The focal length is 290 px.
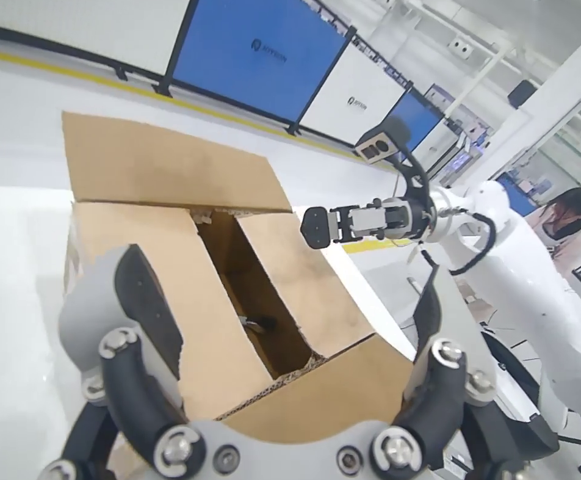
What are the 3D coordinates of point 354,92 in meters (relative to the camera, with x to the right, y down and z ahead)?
(0.752, -1.728, 3.482)

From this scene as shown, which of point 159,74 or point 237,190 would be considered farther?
point 159,74

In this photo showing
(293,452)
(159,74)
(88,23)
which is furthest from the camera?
(159,74)

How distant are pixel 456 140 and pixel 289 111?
3.254 meters

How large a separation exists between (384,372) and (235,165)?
0.352 meters

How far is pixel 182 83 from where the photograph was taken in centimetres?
241.0

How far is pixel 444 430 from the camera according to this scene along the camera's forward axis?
64mm

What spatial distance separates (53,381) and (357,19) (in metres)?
6.117

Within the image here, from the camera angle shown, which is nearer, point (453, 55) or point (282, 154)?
point (282, 154)

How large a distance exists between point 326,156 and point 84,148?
3.529 meters

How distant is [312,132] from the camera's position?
143.87 inches

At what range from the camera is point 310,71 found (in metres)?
2.953

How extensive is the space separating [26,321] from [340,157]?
391.2 cm

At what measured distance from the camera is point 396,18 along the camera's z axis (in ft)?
15.780

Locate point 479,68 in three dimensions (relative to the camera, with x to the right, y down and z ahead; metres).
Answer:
(3.110, -2.836, 4.790)

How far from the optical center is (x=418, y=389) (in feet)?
0.256

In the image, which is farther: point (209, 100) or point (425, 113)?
point (425, 113)

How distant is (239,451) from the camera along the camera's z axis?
5.9 centimetres

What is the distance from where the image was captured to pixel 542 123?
4.186m

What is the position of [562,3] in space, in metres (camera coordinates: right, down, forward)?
(4.024, -3.523, 3.962)

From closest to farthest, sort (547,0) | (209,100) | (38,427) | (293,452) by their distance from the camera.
(293,452) < (38,427) < (209,100) < (547,0)

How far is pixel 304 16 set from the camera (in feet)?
8.153

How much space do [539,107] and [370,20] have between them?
2.948 m
